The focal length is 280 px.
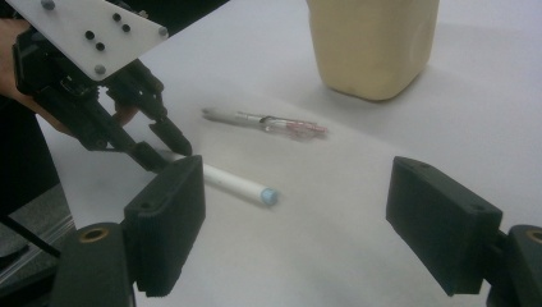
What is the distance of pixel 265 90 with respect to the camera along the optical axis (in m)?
0.313

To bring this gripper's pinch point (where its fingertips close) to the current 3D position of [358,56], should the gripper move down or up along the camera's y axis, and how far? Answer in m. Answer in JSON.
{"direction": "up", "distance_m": 0.084}

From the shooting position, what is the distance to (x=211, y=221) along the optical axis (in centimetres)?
21.1

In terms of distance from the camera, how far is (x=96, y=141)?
208 millimetres

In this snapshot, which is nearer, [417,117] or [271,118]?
[417,117]

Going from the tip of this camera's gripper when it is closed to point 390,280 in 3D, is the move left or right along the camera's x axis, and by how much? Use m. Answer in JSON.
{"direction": "right", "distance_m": 0.058}

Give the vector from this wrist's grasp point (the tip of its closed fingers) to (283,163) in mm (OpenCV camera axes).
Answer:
(2, 1, 120)

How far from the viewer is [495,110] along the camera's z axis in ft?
0.691

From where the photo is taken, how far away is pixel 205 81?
1.199ft

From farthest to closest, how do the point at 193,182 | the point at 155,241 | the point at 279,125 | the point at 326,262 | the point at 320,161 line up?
1. the point at 279,125
2. the point at 320,161
3. the point at 326,262
4. the point at 193,182
5. the point at 155,241

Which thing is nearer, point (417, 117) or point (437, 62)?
point (417, 117)

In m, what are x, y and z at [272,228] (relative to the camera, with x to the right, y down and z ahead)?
(0.002, 0.052, 0.194)

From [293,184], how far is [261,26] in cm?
32.2

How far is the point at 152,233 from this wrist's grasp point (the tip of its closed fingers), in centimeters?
6.1

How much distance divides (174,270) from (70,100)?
181 millimetres

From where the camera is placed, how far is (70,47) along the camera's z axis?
0.531ft

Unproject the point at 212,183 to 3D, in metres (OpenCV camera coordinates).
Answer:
(-0.049, 0.026, 0.238)

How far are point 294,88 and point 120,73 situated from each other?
0.166m

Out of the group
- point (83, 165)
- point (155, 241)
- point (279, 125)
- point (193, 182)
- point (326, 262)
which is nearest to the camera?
point (155, 241)

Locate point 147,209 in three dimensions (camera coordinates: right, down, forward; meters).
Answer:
(-0.029, 0.013, 0.066)

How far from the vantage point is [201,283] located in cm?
18.0

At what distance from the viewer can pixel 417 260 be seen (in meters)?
0.156

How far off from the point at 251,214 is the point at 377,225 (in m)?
0.088

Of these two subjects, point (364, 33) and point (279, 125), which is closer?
point (364, 33)

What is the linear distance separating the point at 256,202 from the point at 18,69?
17.5 centimetres

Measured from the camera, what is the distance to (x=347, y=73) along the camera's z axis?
0.796 ft

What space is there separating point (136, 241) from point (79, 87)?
174 millimetres
